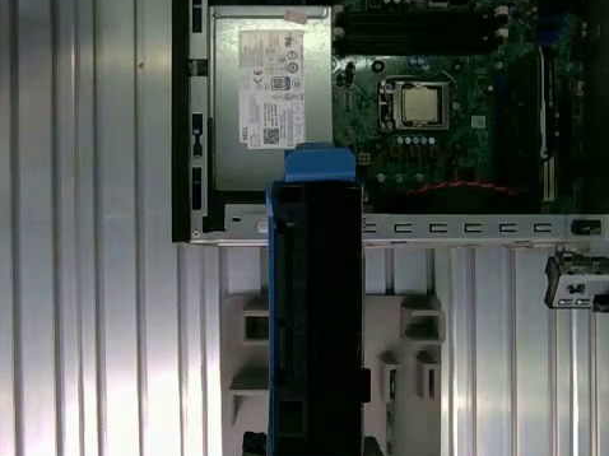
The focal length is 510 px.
Which way the white sticker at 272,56 moves to reach the green circuit board at 489,143, left or right in the image: right.
The green circuit board at 489,143 is the target; the vertical direction the white sticker needs to travel in the image is down.
